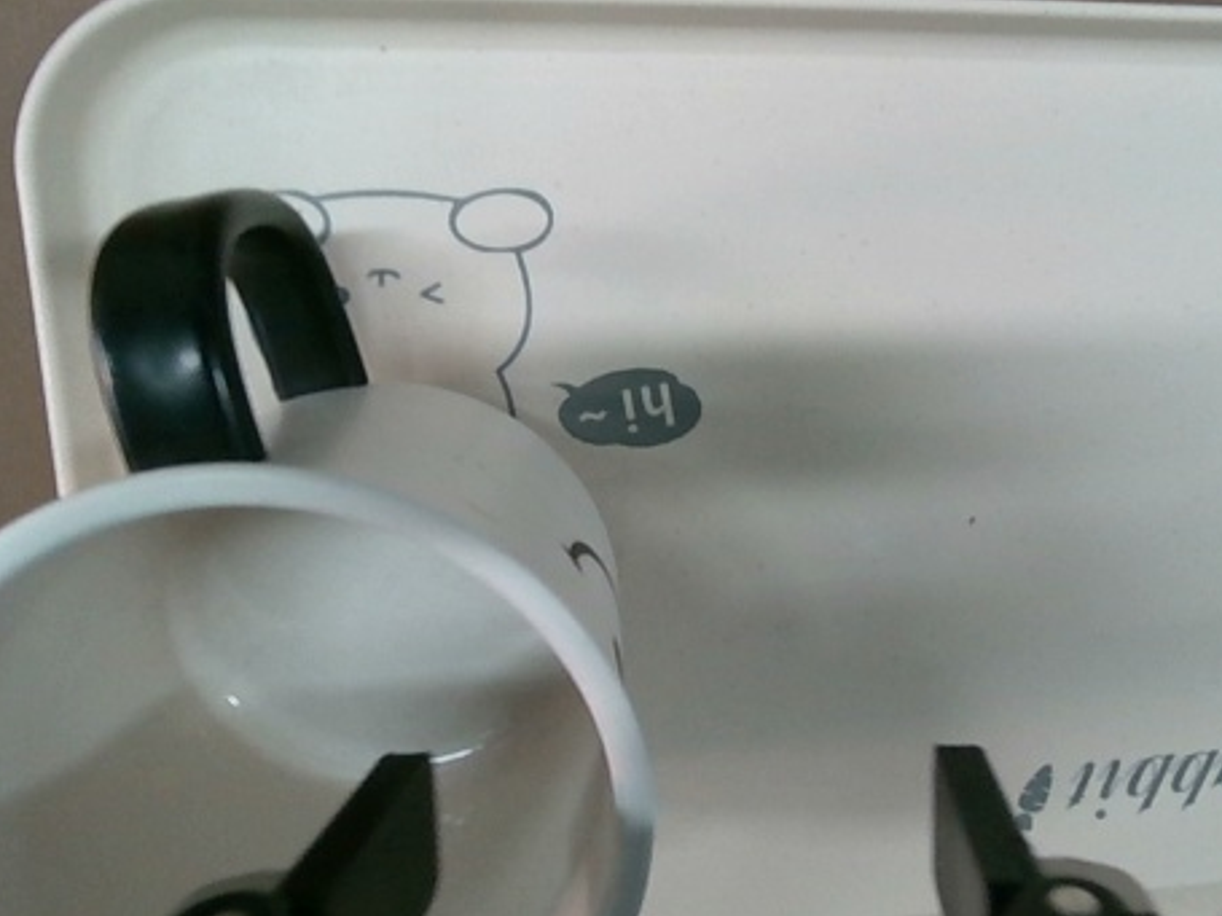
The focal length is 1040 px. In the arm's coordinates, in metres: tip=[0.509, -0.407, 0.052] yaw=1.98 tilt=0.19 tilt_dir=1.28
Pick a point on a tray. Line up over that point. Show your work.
Tray: at (1097, 280)
Going straight down, the gripper lands at: (664, 633)
Offset right in the image ≈ 0.096 m
Offset up in the image ≈ 0.071 m
Image right, in the arm's axes = (cos(yaw), sin(yaw)) = (cos(1.98), sin(1.98)) = (-0.398, 0.917)
Image up, in the arm's axes = (-sin(yaw), cos(yaw)) = (-0.917, -0.398)
Move = offset right × image right + offset up × image up = 0.096 × (-0.398, 0.917) + 0.071 × (-0.917, -0.398) = (-0.103, 0.060) m
Goal = tip + move = (0.509, -0.407) + (-0.103, 0.060) = (0.406, -0.347) m
Distance to move = √((-0.103)² + 0.060²) = 0.119 m
Lined up to begin with (within 0.02 m)? 0.119 ≥ 0.02, so no
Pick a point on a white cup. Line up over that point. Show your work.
White cup: at (291, 656)
Going straight down, the gripper lands at: (664, 633)
Offset right in the image ≈ -0.075 m
Offset up in the image ≈ 0.003 m
Image right, in the arm's axes = (cos(yaw), sin(yaw)) = (cos(1.98), sin(1.98)) = (-0.398, 0.917)
Image up, in the arm's axes = (-sin(yaw), cos(yaw)) = (-0.917, -0.398)
Move = offset right × image right + offset up × image up = -0.075 × (-0.398, 0.917) + 0.003 × (-0.917, -0.398) = (0.027, -0.070) m
Goal = tip + move = (0.509, -0.407) + (0.027, -0.070) = (0.536, -0.477) m
Distance to move = √(0.027² + (-0.070)²) = 0.075 m
Lined up to begin with (within 0.02 m)? 0.075 ≥ 0.02, so no
